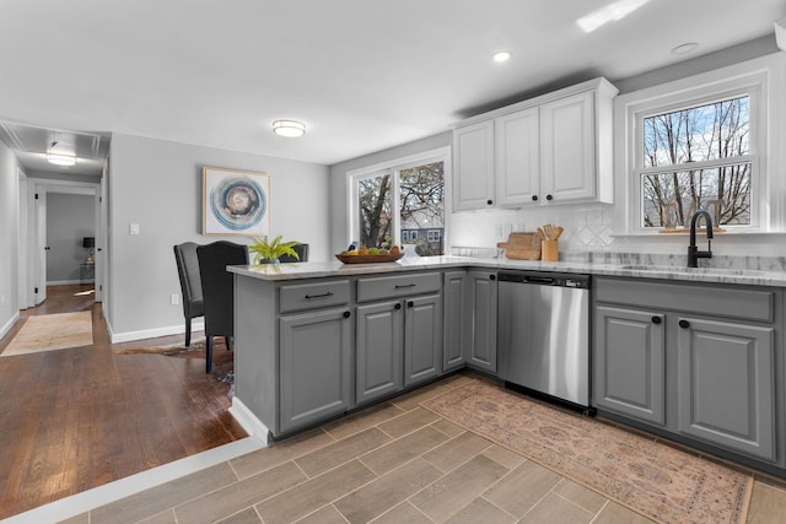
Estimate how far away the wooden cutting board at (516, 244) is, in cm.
329.7
